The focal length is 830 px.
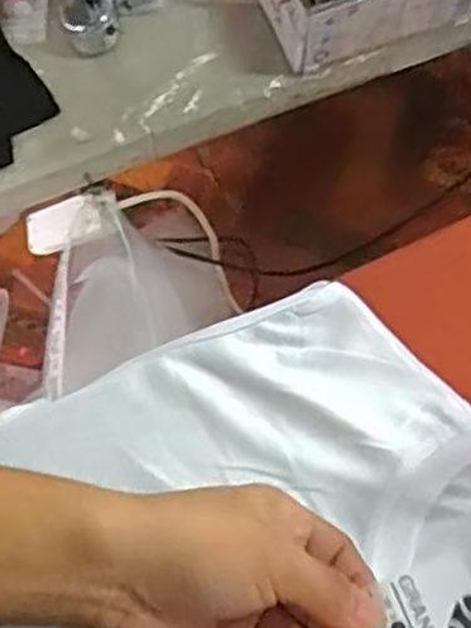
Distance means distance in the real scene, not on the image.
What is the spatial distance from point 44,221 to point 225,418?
16.66 inches

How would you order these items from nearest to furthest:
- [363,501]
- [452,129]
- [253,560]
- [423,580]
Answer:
[253,560], [423,580], [363,501], [452,129]

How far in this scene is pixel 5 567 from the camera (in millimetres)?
324

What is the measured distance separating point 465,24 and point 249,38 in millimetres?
187

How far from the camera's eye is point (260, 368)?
1.491 feet

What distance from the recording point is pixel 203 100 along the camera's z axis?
0.671 meters

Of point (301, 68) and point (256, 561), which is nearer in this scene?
point (256, 561)

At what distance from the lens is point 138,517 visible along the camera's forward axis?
32.9 cm

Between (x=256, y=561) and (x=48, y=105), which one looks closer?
(x=256, y=561)

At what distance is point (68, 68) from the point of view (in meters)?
0.691

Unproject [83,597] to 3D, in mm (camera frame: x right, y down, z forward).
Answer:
(-60, 112, 331)

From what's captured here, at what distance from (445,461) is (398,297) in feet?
0.312

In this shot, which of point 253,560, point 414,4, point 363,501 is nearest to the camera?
point 253,560

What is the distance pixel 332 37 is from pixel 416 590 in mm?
433

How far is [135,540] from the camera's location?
0.326 metres

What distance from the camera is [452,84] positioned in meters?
1.485

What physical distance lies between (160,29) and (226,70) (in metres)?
0.067

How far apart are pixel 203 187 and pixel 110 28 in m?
0.879

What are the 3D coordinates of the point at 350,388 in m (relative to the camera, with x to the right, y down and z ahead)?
(0.063, 0.041, 0.451)

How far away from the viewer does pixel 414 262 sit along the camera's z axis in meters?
0.475

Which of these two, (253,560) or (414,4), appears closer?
(253,560)

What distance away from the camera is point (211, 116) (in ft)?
2.216

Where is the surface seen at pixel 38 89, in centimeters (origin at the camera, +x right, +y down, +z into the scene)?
(-15.9, -18.2, 67.1)
